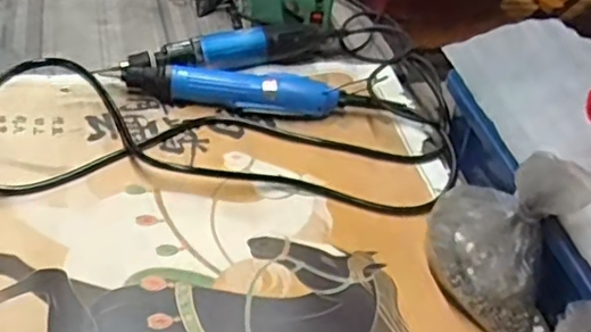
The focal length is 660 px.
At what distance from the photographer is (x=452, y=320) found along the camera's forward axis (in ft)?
1.65

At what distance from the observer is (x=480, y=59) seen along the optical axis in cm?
62.5

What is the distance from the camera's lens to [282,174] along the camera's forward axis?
60.0 centimetres

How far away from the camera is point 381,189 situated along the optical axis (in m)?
0.61

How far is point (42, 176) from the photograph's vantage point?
555 mm

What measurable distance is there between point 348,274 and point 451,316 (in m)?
0.08

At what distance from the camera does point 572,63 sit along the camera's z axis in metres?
0.61

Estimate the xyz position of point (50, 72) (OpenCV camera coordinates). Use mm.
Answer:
(-255, -98, 672)

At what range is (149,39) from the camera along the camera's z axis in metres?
0.76

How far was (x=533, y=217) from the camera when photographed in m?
0.47

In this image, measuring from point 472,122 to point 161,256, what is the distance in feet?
0.94

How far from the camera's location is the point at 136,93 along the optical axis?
26.00 inches

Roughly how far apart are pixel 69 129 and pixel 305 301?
27.7 cm

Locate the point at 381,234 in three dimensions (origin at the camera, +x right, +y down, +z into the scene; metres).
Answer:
(0.070, 0.056, 0.554)

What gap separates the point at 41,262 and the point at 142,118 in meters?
0.19

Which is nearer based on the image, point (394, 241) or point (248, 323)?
point (248, 323)

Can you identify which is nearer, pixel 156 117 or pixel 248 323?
pixel 248 323

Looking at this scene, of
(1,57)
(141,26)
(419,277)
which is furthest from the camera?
(141,26)

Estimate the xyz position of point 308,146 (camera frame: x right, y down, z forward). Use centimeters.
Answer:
(1.2, -1.9, 63.8)

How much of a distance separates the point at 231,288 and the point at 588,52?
391 mm

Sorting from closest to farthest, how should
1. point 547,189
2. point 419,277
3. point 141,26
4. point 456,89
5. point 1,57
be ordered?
point 547,189 → point 419,277 → point 456,89 → point 1,57 → point 141,26

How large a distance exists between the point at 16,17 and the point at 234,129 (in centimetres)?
32.3

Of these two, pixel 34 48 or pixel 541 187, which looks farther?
pixel 34 48
